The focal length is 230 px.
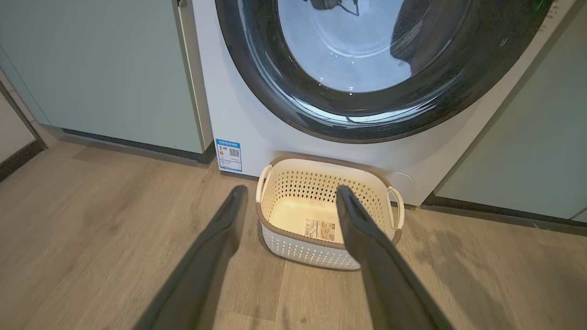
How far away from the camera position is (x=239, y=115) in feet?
1.762

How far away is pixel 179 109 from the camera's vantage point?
553 millimetres

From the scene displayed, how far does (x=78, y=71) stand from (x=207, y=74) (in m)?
0.335

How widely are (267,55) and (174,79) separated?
22.9 centimetres

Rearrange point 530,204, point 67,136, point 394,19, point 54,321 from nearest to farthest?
point 394,19 < point 54,321 < point 530,204 < point 67,136

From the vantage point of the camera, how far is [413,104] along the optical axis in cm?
40.9

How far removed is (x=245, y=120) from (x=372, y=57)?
0.304m

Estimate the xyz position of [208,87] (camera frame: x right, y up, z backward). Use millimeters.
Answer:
(-189, 171, -500)

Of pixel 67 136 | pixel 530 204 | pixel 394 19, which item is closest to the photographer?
pixel 394 19

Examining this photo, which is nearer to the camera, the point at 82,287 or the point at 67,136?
the point at 82,287

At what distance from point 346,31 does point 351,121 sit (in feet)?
0.525

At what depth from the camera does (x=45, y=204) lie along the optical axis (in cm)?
60.3

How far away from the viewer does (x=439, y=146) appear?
50.3 cm

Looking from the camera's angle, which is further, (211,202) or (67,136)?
(67,136)

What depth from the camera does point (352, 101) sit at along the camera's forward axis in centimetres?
43.9

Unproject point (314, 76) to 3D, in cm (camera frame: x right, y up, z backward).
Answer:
(4.2, 17.2, -44.3)

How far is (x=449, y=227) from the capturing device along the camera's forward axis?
0.651m

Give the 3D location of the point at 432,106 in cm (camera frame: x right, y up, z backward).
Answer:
(24.6, 10.4, -40.1)

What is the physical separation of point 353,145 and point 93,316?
2.121 ft

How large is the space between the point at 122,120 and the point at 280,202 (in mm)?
485

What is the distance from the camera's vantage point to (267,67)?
0.421 m

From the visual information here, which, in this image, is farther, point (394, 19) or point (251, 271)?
point (251, 271)

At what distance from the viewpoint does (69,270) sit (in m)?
0.489
